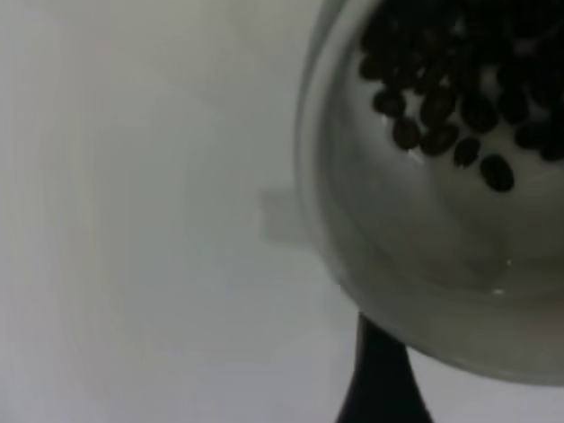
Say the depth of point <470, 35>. roughly 163 millimeters
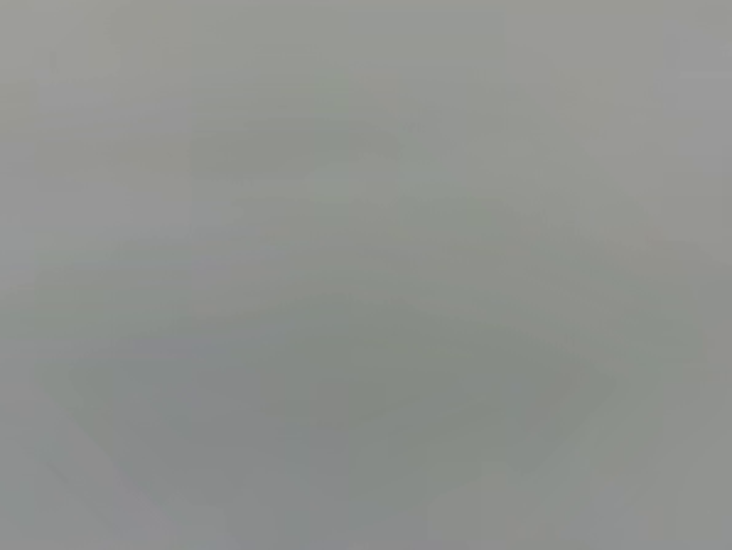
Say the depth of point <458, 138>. roughly 528 millimeters
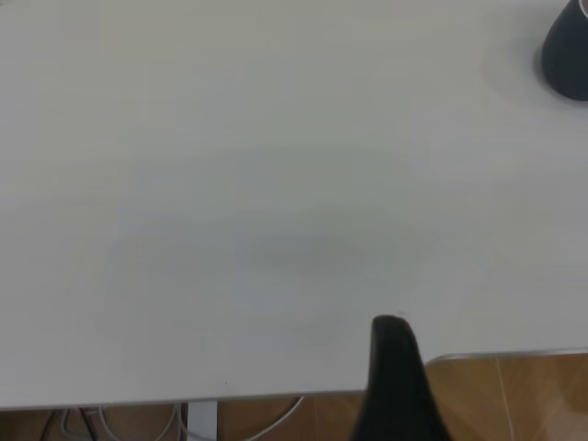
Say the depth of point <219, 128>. roughly 546 millimeters
